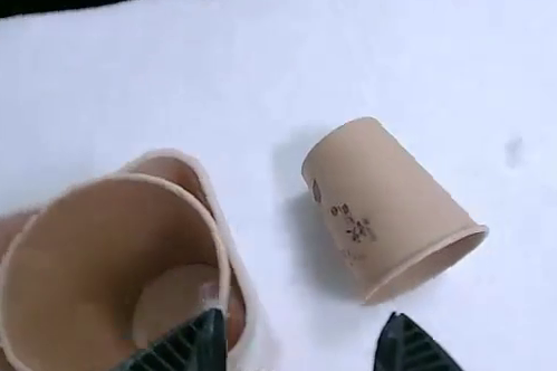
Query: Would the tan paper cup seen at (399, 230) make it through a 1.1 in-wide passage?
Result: no
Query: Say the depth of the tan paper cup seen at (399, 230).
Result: It's 24.5 cm away.
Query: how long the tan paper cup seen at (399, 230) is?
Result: Around 10.5 cm long.
